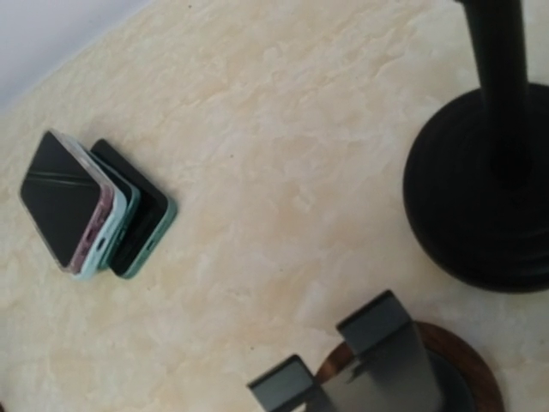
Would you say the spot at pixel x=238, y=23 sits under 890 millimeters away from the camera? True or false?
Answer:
True.
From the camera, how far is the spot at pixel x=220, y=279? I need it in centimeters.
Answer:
Around 27.2 centimeters.
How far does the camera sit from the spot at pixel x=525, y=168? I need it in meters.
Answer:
Around 0.182 meters.
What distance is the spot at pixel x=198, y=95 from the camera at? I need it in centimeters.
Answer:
Around 36.4 centimeters.
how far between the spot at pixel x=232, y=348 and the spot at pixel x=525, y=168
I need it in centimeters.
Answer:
Around 18.2 centimeters.
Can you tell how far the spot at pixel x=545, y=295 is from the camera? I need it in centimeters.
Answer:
Around 17.7 centimeters.
